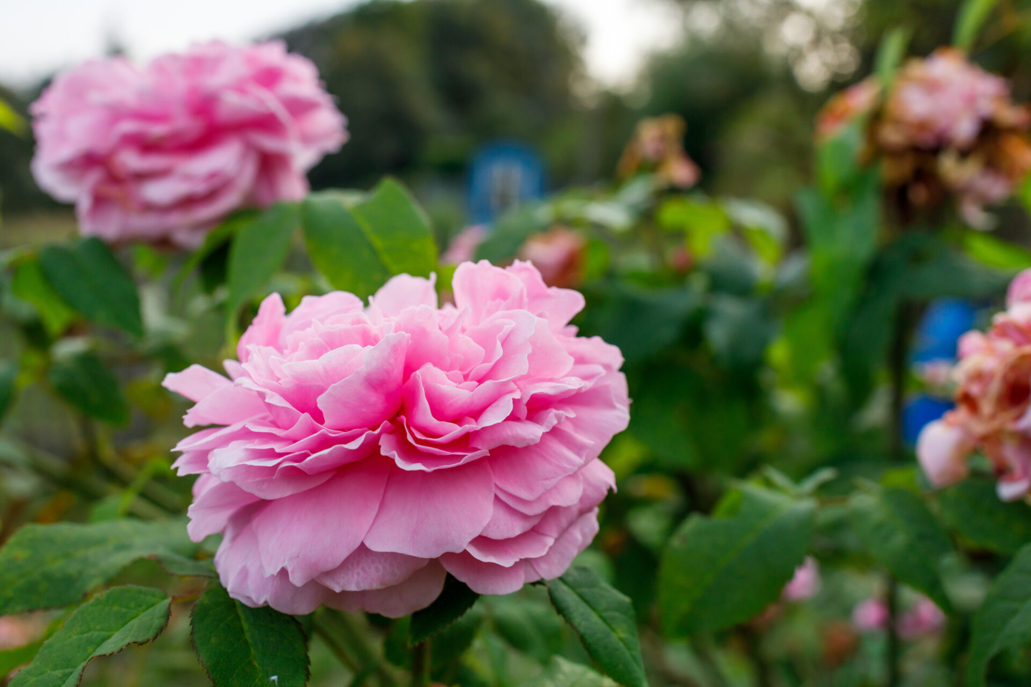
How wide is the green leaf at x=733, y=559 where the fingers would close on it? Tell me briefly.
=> About 3.4 cm, judging by the image.
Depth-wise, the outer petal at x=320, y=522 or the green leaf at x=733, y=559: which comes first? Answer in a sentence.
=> The outer petal is closest.
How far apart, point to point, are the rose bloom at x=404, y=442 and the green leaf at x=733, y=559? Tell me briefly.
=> Roughly 12.4 cm in a straight line.
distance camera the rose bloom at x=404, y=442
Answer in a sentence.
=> It's roughly 19.6 cm from the lens.
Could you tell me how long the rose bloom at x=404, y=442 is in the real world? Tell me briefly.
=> Around 9.3 cm long.
